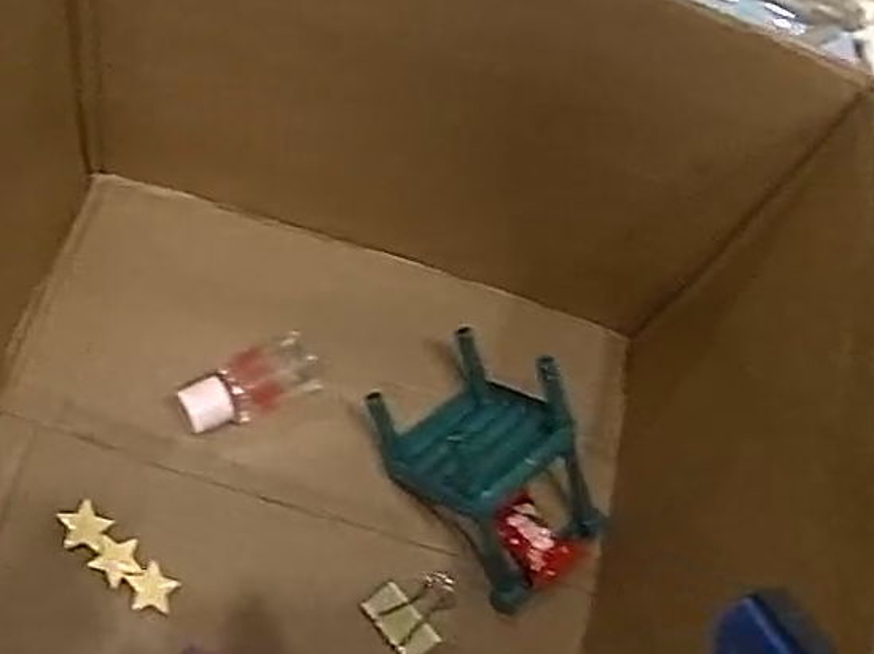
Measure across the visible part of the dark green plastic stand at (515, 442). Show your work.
Actual size: about 6.8 cm
Endpoints: (435, 507), (567, 402)
Size in the image = sqrt((567 - 435)^2 + (507 - 402)^2) = 169 px
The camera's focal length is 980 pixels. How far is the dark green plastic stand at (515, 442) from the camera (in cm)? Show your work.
Depth = focal length * actual size / size in the image = 980 * 6.8 / 169 = 39.4 cm
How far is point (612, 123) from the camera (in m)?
0.334
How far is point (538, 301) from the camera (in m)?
0.454
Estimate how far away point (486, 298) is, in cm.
45.2
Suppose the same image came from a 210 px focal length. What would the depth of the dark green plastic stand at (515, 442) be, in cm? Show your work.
Depth = focal length * actual size / size in the image = 210 * 6.8 / 169 = 8.4 cm
